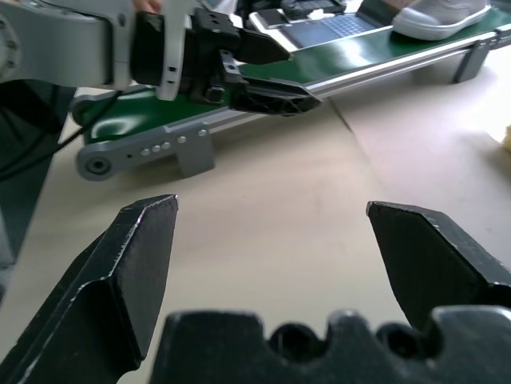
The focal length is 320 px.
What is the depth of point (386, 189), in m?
0.357
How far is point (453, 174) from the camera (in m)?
0.369
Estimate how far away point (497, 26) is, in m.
0.463
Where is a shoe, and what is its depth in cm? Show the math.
Location: (432, 20)
Opposite edges: (394, 20), (481, 20)
Size in the image = 481 - 394 = 87 px
Real size ≈ 13.1 cm
Distance = focal length · real size / size in the image = 320 · 13.1 / 87 = 48.2 cm
